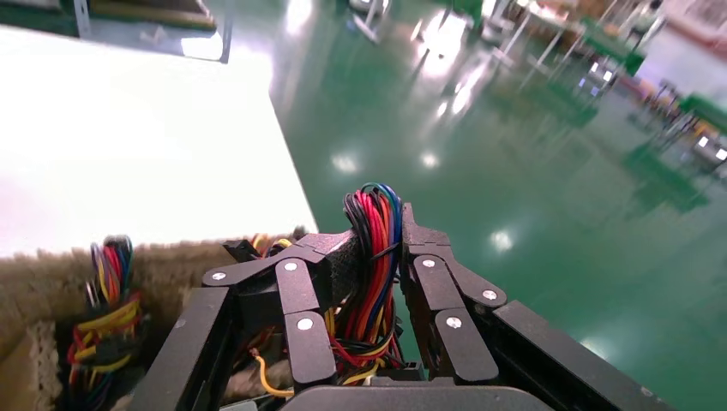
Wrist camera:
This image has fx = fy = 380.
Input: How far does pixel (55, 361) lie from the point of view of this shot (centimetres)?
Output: 22.9 centimetres
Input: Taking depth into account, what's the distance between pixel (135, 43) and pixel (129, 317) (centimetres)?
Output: 147.1 centimetres
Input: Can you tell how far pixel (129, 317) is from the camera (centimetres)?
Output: 24.0 centimetres
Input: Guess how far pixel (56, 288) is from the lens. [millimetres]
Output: 233 millimetres
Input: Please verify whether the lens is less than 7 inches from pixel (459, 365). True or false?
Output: true
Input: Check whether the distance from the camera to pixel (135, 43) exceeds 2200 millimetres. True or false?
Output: false
